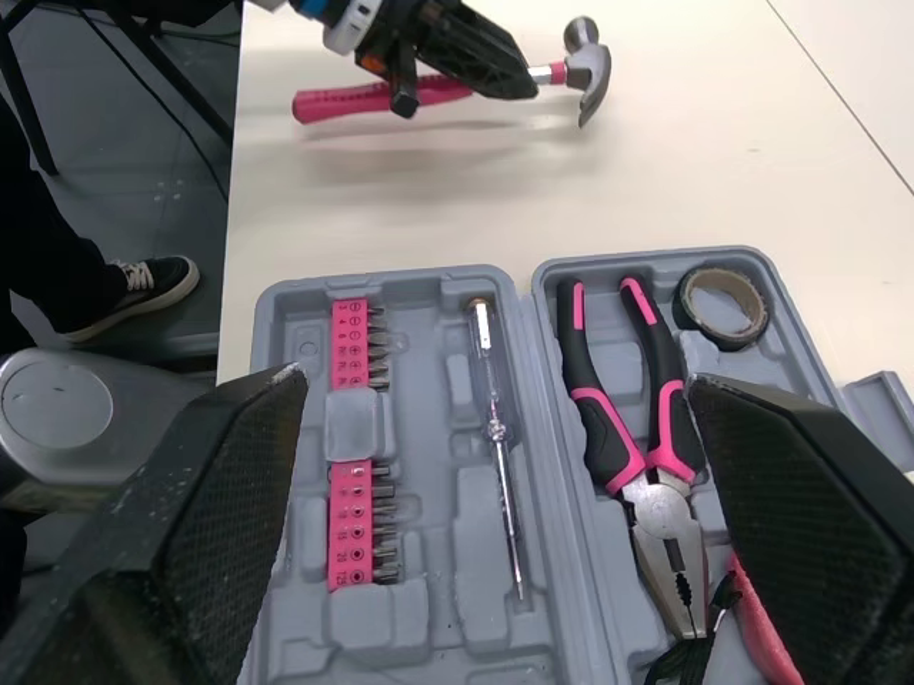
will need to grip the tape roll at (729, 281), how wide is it 4.3 centimetres
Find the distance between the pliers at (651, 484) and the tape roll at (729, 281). 11.4 centimetres
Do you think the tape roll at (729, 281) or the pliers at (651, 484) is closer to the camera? The pliers
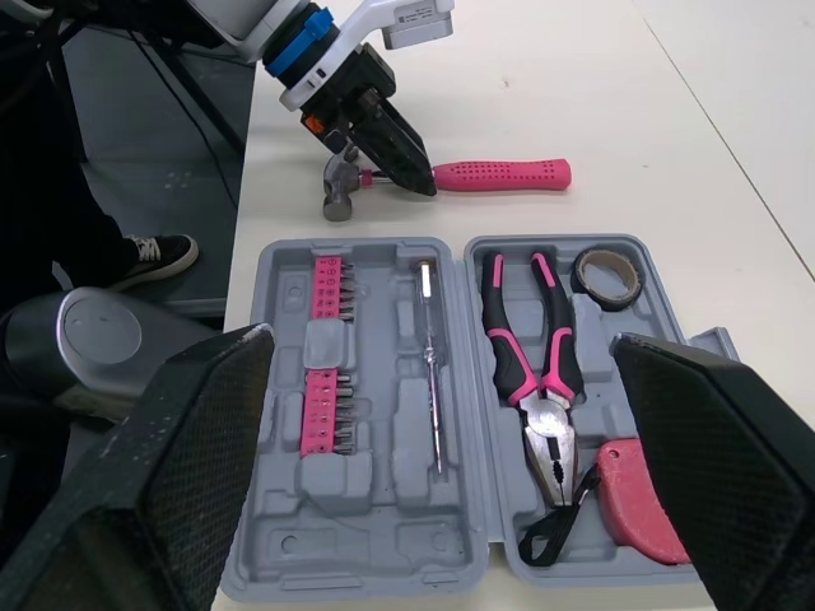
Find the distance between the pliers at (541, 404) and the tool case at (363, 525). 10.8 centimetres
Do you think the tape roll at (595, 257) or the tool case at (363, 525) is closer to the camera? The tool case
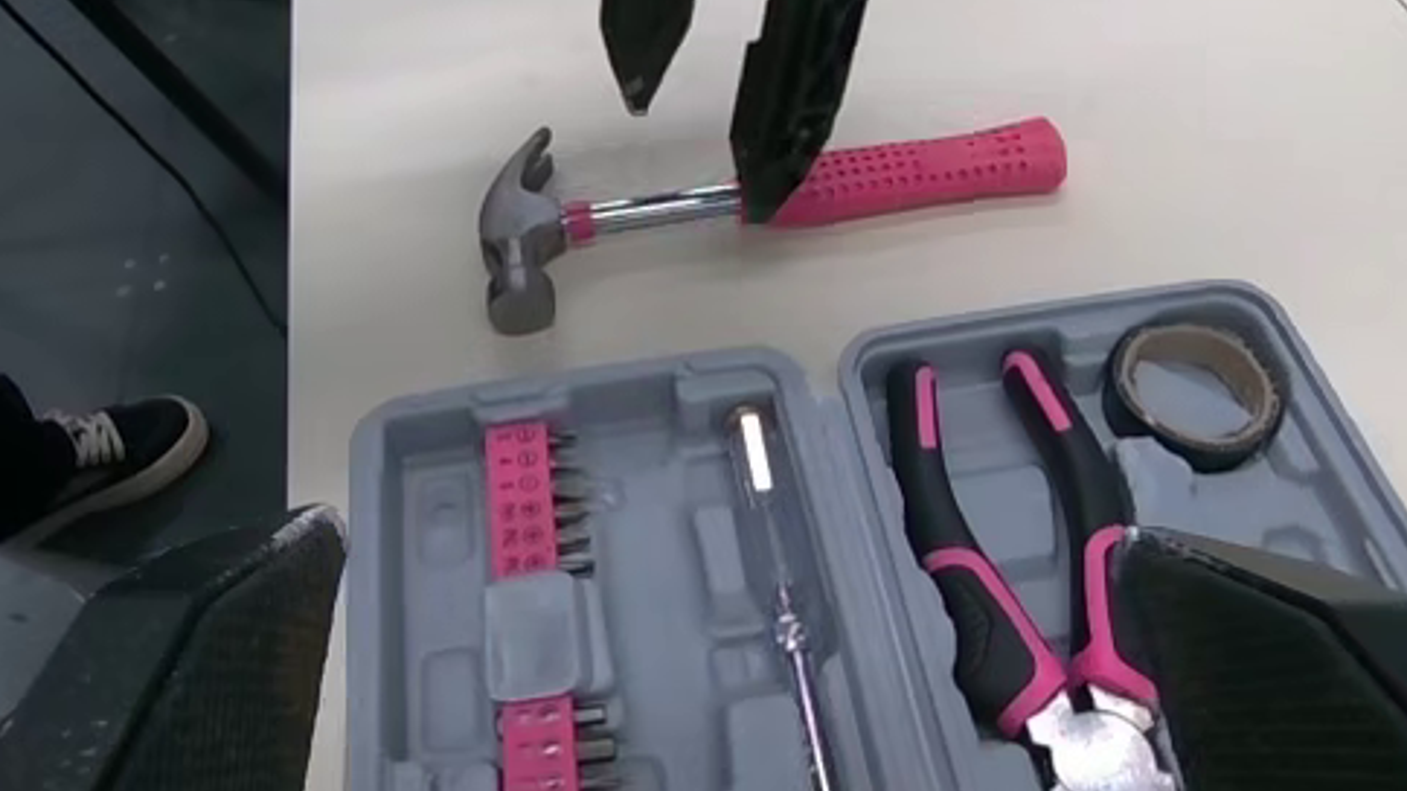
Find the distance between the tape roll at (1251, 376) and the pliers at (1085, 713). 11.0 centimetres
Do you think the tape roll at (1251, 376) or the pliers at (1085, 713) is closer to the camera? The pliers
